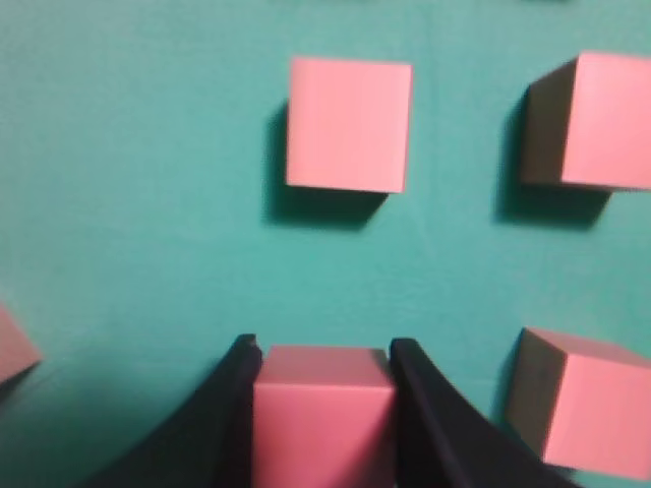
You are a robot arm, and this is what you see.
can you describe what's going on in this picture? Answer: a dark gripper at the bottom is reaching over a green-teal surface with a pinkish block between its fingers. more pinkish blocks are spread around, with some cut off by the edges of the view.
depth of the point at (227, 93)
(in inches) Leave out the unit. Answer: 6.7
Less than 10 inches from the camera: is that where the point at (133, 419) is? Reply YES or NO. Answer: YES
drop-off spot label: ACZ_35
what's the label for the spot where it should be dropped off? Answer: ACZ_35
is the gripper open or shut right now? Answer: it's closed around a block.
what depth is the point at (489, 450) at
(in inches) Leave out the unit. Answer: 2.9
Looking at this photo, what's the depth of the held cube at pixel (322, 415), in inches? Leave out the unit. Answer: 4.0
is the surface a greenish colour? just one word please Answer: yes
